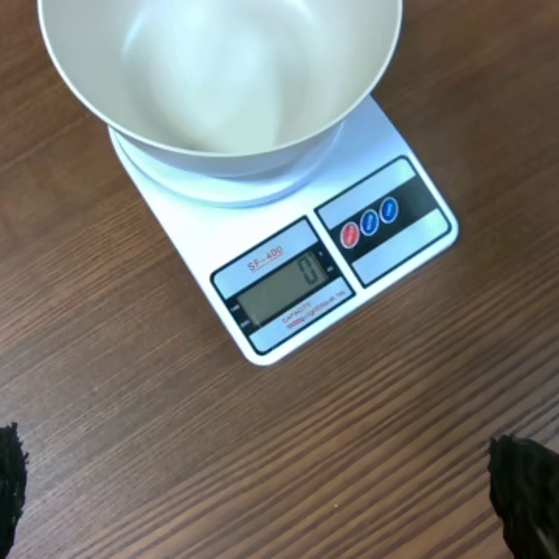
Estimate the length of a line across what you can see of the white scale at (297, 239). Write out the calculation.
Actual span ≈ 15.1 cm
Opposite edges: (180, 255), (390, 123)
Apparent span = sqrt((390 - 180)^2 + (255 - 123)^2) = 248 px
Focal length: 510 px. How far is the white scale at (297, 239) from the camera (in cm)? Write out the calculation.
Distance = focal length * actual span / apparent span = 510 * 15.1 / 248 = 31.1 cm
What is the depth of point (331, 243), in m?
0.296
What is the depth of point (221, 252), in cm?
28.9
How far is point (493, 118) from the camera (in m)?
0.338
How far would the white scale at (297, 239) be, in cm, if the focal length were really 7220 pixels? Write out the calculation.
Distance = focal length * actual span / apparent span = 7220 * 15.1 / 248 = 439.6 cm
